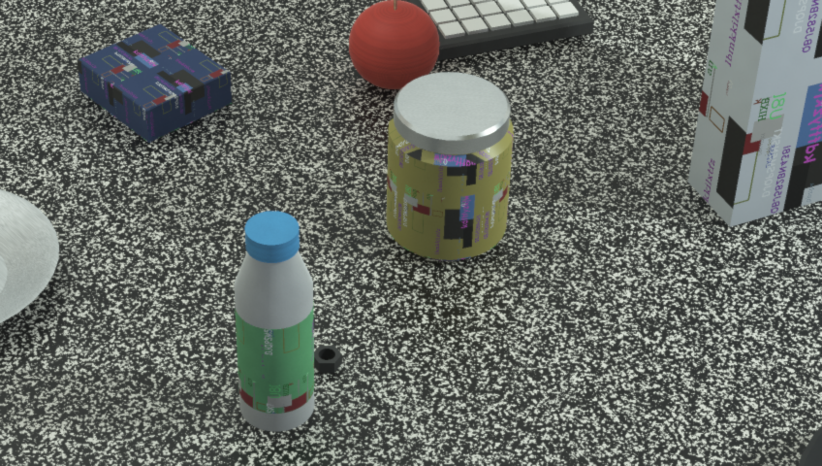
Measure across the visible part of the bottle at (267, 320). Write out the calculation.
Physical size ≈ 4.4 cm
Edge pixels: (236, 322), (313, 319)
Apparent size = √((313 - 236)² + (322 - 319)²) = 77 px
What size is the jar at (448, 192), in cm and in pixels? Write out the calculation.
Physical size ≈ 12.3 cm
Edge pixels: (447, 260), (452, 72)
Apparent size = √((452 - 447)² + (260 - 72)²) = 188 px
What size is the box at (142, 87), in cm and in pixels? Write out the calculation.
Physical size ≈ 8.6 cm
Edge pixels: (101, 106), (209, 58)
Apparent size = √((209 - 101)² + (106 - 58)²) = 118 px
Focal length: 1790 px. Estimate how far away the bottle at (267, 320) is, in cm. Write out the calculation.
Depth = focal length × physical size / apparent size = 1790 × 4.4 / 77 = 102.3 cm
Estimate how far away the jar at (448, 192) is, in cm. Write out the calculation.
Depth = focal length × physical size / apparent size = 1790 × 12.3 / 188 = 117.1 cm
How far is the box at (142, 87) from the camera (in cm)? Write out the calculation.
Depth = focal length × physical size / apparent size = 1790 × 8.6 / 118 = 130.5 cm
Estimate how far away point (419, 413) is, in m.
1.079
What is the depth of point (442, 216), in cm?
115.8
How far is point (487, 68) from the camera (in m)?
1.366
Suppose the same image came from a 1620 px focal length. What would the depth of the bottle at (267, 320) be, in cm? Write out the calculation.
Depth = focal length × physical size / apparent size = 1620 × 4.4 / 77 = 92.6 cm
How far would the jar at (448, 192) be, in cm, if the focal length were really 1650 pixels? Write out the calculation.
Depth = focal length × physical size / apparent size = 1650 × 12.3 / 188 = 108.0 cm
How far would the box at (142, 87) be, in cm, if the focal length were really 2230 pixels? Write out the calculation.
Depth = focal length × physical size / apparent size = 2230 × 8.6 / 118 = 162.5 cm
